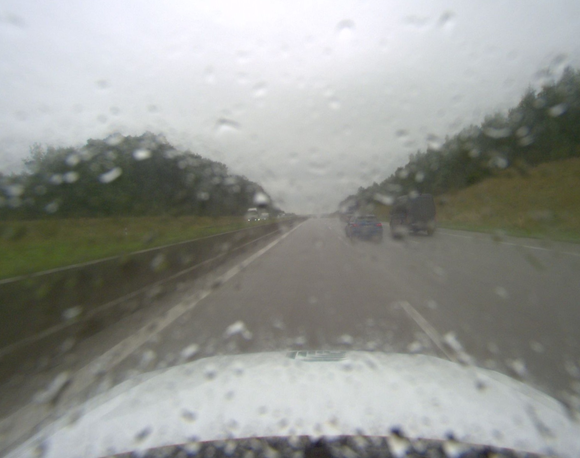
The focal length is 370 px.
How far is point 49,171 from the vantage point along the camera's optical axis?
58.2m

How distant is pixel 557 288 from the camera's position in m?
6.88

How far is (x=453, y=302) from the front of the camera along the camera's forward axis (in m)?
6.11

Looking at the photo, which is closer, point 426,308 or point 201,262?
point 426,308

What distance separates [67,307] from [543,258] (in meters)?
12.5

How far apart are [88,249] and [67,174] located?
206ft

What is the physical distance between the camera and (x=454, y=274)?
8.61 metres

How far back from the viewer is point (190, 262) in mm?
8997

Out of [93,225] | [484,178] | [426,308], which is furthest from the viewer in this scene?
[484,178]

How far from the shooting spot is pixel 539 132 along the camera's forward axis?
187ft

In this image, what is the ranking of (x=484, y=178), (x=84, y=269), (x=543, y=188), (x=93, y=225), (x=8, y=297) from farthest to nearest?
(x=484, y=178)
(x=93, y=225)
(x=543, y=188)
(x=84, y=269)
(x=8, y=297)

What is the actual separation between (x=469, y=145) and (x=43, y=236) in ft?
194

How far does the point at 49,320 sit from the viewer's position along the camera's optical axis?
4.35 meters

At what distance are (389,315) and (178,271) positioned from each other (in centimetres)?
475

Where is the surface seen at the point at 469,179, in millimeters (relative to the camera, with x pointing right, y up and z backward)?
(28171, 7668, -55933)

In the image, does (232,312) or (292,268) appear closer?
(232,312)

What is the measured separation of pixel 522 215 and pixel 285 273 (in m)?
25.6

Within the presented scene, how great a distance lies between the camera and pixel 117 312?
5665 millimetres

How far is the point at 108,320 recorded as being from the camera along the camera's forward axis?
212 inches

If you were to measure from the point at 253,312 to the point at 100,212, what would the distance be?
67.9 m

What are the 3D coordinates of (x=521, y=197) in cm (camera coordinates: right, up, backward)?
(2115, 283, -3257)

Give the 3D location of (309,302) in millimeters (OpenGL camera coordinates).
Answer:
(352, -1234, -6423)

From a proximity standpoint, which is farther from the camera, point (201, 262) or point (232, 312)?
point (201, 262)
